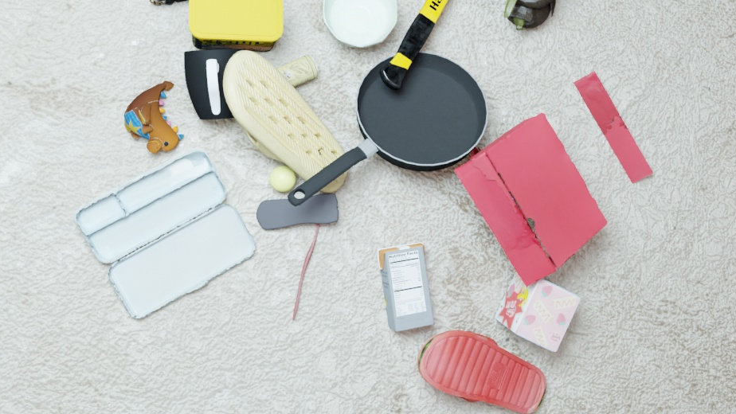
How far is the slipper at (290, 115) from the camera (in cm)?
108.1
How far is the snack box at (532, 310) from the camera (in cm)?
115.5
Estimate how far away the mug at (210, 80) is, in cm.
105.7
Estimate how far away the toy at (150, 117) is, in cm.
107.5
